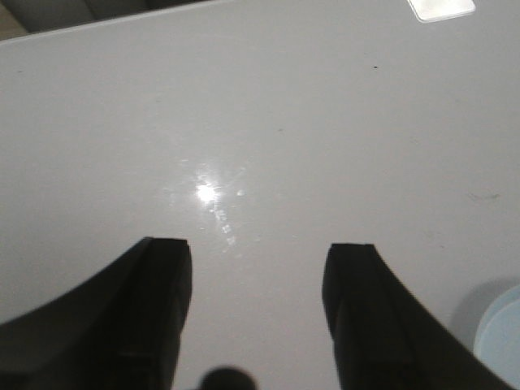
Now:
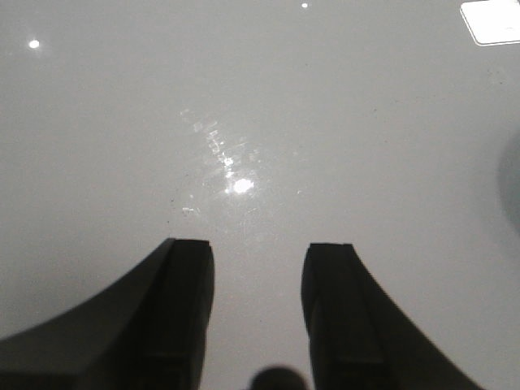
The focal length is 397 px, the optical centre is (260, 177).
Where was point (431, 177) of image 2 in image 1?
hidden
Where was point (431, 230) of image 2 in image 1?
out of view
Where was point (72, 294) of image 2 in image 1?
out of view
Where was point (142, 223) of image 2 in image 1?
out of view
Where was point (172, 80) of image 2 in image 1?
hidden
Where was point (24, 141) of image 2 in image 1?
out of view
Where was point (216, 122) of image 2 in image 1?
hidden
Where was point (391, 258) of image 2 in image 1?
out of view
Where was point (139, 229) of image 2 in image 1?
out of view
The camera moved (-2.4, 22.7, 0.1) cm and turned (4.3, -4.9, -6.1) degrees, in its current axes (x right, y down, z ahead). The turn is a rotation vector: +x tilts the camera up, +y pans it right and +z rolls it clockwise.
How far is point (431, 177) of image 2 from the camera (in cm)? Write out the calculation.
In image 1: hidden, so can't triangulate
Depth ≈ 36.1 cm
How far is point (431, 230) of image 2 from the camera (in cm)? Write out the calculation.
In image 1: out of view, so can't triangulate
Depth ≈ 33.6 cm
